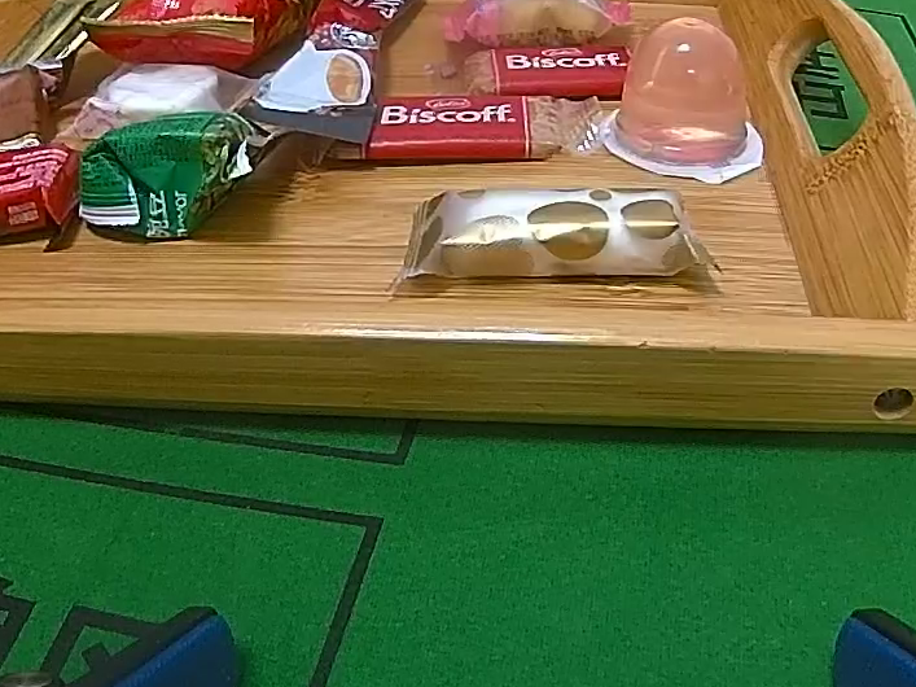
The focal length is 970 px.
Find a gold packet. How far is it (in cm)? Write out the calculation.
Location: (509, 230)
Opposite edges: (411, 236), (692, 230)
Size in the image = √((692 - 411)² + (236 - 230)²) = 281 px
True size ≈ 6.4 cm
Depth = focal length × true size / size in the image = 970 × 6.4 / 281 = 22.1 cm
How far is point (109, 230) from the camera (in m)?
0.24
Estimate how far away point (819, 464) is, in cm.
19.1
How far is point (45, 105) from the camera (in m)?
0.28
